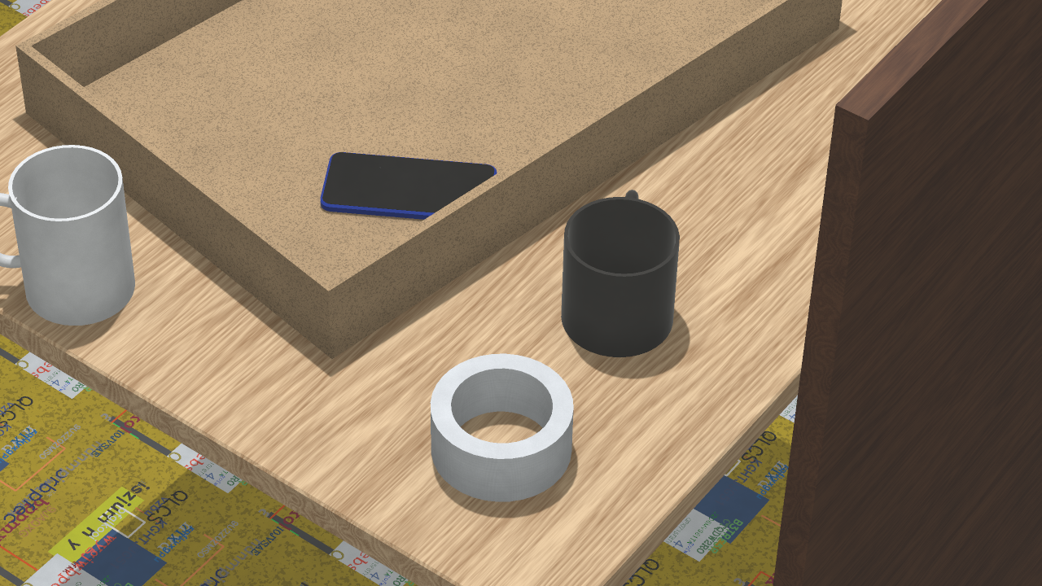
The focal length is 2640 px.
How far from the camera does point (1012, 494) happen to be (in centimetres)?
198.2

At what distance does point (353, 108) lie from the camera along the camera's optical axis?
7.461 ft

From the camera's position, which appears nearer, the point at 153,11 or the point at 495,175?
the point at 495,175

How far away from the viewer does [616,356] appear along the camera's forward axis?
6.796 feet

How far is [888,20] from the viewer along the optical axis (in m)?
2.375

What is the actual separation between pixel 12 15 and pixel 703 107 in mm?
1709

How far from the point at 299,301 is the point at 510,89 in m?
0.342

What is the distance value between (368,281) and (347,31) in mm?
379

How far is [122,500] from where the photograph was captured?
3087mm

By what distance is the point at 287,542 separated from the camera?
3.045 meters

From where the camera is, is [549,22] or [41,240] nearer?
[41,240]

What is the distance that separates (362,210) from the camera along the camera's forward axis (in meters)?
2.175

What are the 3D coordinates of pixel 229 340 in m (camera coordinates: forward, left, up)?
(2.079, 0.230, -0.037)

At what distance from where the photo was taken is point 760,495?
3.107 m

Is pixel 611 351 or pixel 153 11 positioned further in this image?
pixel 153 11

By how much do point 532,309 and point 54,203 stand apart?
391 millimetres

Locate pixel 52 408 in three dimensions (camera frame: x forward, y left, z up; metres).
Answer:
(3.188, 0.566, -0.139)
